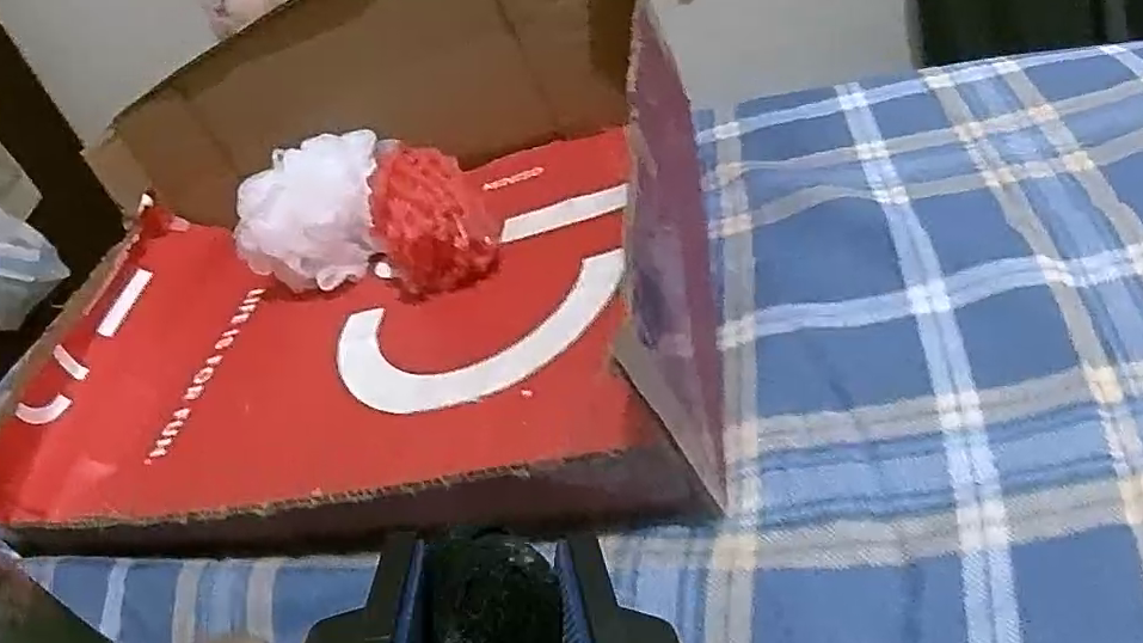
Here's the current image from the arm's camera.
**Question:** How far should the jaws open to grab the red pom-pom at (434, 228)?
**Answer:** Approx. 51 mm.

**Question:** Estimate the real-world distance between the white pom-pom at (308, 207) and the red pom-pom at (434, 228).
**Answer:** Approx. 90 mm.

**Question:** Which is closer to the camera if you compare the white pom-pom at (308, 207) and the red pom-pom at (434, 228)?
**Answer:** The red pom-pom.

